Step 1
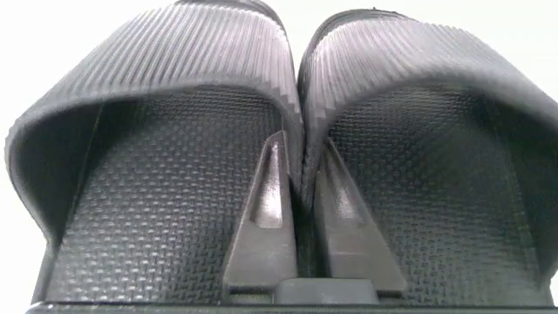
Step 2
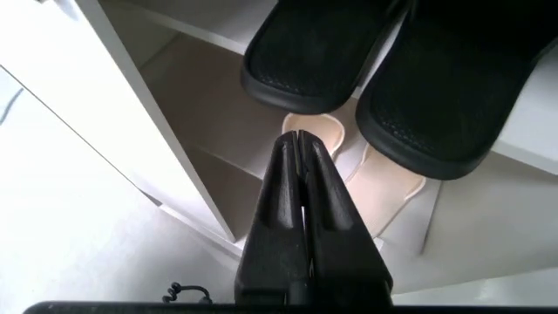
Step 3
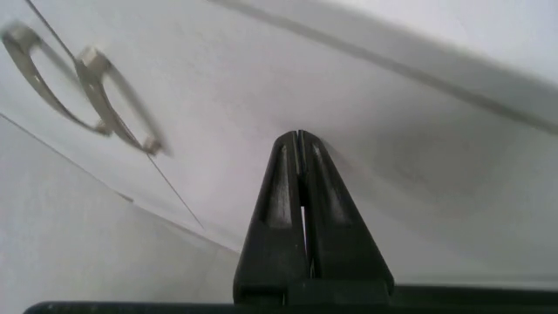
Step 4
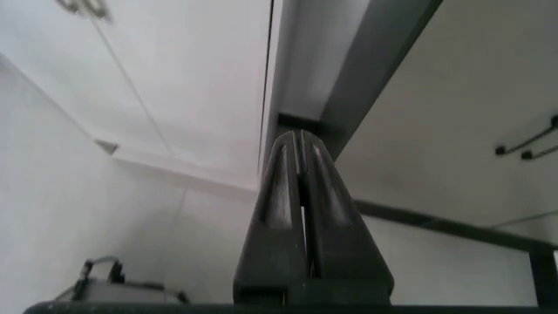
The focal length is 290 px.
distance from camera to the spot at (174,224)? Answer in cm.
98.9

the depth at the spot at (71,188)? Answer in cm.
102.4

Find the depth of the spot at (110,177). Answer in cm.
104.6

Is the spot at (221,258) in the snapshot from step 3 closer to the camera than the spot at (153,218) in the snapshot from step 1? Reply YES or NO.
NO

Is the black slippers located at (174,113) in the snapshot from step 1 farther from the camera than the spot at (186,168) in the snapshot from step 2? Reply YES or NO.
NO

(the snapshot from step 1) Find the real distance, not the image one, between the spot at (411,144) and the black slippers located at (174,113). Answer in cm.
11.9

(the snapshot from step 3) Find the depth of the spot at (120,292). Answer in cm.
80.1

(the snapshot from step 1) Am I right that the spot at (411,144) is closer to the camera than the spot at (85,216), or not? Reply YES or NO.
NO

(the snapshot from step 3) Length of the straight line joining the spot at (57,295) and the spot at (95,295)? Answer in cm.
10.3

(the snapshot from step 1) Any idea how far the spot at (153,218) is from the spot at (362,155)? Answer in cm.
9.5

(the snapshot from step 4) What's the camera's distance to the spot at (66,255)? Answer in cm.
93.0

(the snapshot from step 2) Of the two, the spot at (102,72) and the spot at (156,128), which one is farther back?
spot at (156,128)

